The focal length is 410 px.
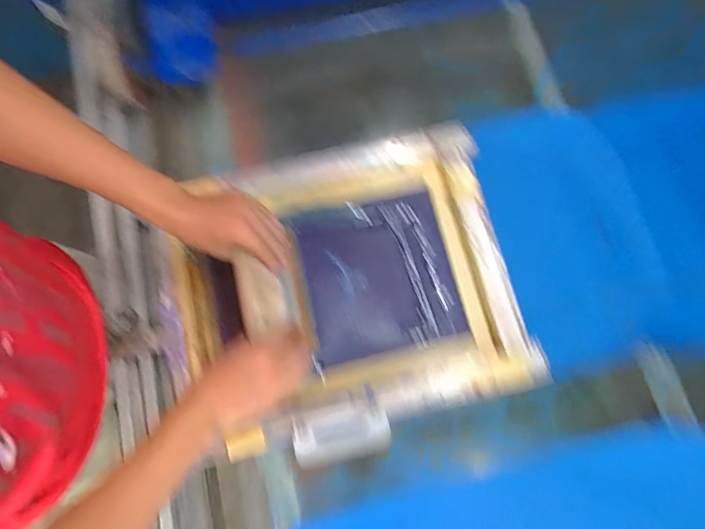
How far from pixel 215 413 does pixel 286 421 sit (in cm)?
14.5

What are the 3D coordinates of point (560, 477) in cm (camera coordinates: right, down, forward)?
(28.6, 29.2, 56.4)

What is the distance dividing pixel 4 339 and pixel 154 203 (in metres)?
0.202

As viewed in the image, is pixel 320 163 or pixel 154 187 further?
pixel 320 163

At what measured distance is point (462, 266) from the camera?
23.43 inches

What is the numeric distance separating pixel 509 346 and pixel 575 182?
13.44 inches

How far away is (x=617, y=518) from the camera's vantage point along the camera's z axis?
0.536 meters

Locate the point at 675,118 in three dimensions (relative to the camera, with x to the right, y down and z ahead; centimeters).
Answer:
(49.1, -22.2, 62.4)

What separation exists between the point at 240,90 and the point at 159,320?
15.96 inches

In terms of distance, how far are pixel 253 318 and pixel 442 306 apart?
268mm

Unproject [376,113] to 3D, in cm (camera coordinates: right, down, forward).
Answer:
(4.2, -26.1, 71.0)

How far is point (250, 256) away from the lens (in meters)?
0.490

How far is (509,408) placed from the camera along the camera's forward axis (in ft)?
2.003

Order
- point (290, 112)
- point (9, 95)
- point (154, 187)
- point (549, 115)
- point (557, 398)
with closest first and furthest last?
point (9, 95)
point (154, 187)
point (557, 398)
point (549, 115)
point (290, 112)

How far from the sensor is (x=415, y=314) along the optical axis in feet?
1.919

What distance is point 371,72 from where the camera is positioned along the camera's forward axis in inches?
27.29

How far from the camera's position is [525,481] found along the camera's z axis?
572mm

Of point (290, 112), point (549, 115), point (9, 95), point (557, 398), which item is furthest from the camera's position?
point (290, 112)

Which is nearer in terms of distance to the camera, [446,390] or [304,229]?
[446,390]

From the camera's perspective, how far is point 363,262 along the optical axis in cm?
58.9

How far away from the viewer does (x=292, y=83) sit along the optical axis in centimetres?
70.4

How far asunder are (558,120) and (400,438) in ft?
1.834
